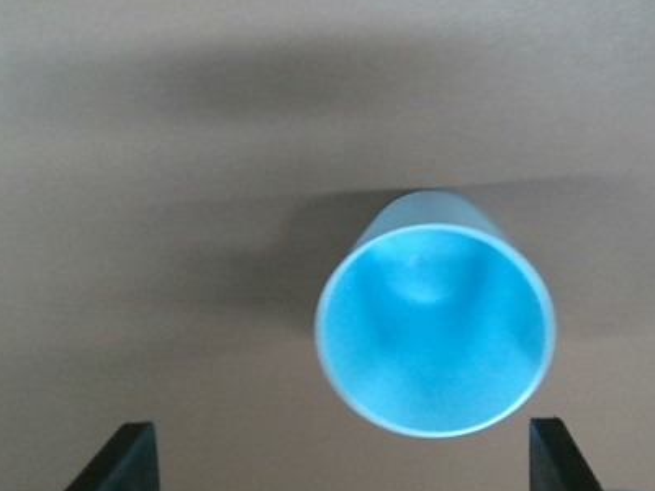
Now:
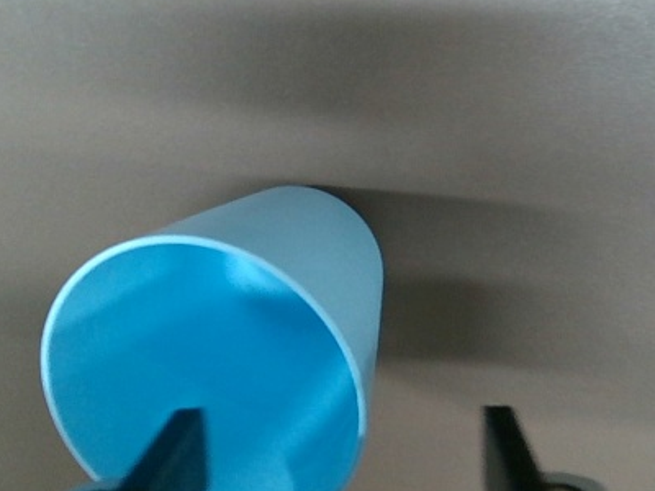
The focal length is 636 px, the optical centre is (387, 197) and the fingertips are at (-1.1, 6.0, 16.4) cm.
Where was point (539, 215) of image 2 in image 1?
[598, 180]
